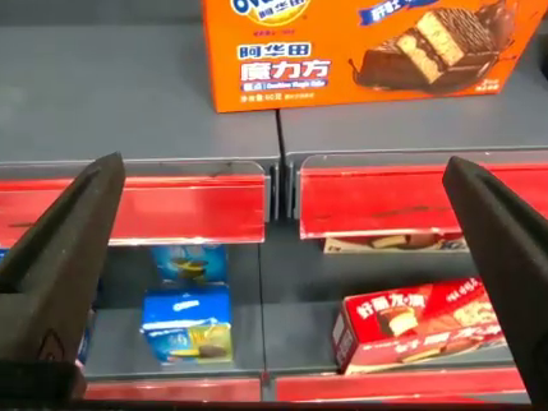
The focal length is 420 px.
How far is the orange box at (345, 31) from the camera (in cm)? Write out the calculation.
True size ~ 19.1 cm
Edge pixels: (205, 31), (534, 31)
Size in pixels = 534 - 205 = 329 px
Distance = focal length * true size / size in pixels = 420 * 19.1 / 329 = 24.4 cm
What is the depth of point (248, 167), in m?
0.24
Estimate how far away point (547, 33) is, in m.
0.32
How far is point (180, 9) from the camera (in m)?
0.34
